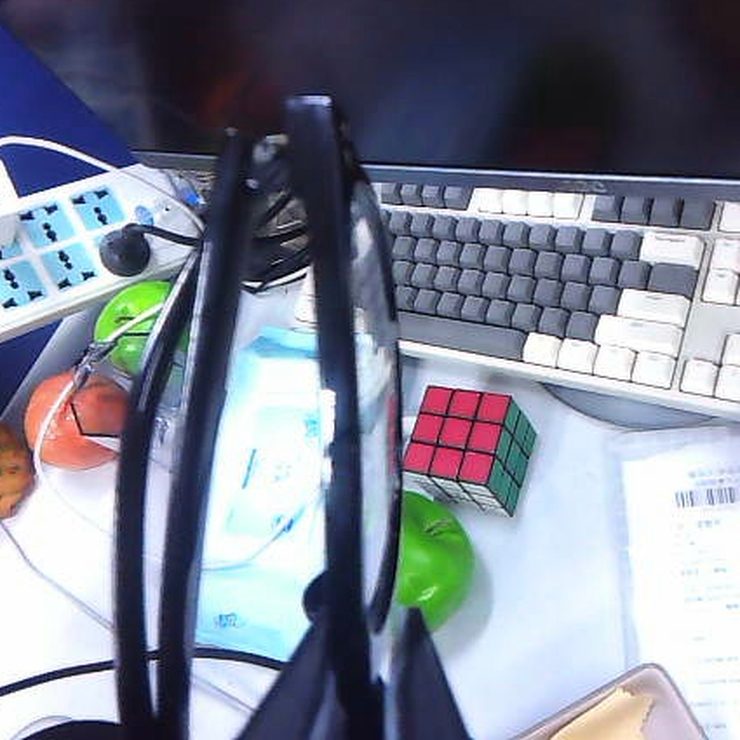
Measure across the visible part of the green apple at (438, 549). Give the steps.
Real span: about 6.9 cm
Opposite edges: (432, 627), (442, 504)
Apparent span = sqrt((442 - 432)^2 + (627 - 504)^2) = 123 px
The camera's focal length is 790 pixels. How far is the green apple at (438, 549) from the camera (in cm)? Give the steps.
Depth = focal length * real span / apparent span = 790 * 6.9 / 123 = 44.3 cm
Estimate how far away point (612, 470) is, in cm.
48.3
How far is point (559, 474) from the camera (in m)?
0.50
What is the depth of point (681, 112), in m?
0.30
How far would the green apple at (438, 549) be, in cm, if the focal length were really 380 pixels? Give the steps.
Depth = focal length * real span / apparent span = 380 * 6.9 / 123 = 21.3 cm
